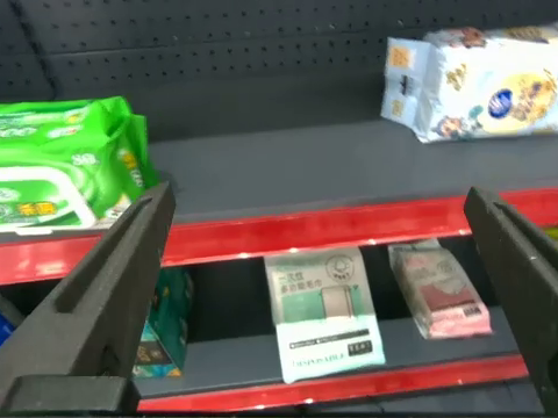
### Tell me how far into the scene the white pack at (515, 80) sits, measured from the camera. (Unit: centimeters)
Roughly 36.8cm from the viewpoint.

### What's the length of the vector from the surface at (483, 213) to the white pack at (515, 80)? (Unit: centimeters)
The distance is about 32.9cm.

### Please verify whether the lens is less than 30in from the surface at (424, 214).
Yes.

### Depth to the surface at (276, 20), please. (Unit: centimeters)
The camera is 53.6cm from the surface at (276, 20).

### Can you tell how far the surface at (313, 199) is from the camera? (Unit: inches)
Around 14.4in.

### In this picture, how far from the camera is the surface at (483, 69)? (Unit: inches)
14.2in.

